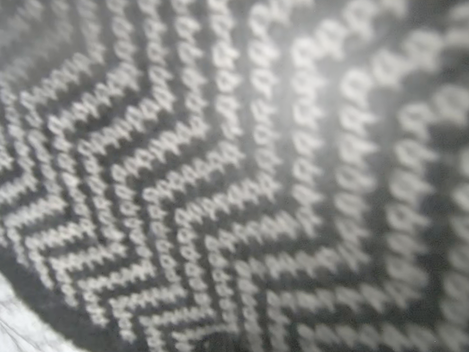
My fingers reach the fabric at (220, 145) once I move 2 mm to the left, 63 mm up and 4 mm forward.
